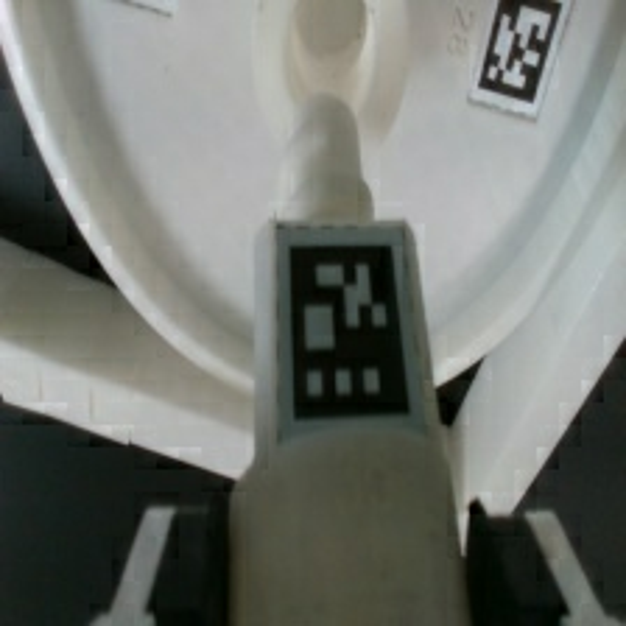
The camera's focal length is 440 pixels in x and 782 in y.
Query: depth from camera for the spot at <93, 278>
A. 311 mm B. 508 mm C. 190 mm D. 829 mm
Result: C
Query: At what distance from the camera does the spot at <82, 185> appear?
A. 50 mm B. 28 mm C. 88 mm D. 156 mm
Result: D
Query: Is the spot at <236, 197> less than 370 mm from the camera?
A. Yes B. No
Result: A
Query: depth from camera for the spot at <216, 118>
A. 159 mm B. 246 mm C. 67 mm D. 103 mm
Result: A
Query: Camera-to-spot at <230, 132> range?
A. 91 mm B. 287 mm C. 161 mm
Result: C
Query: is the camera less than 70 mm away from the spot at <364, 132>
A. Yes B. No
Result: B
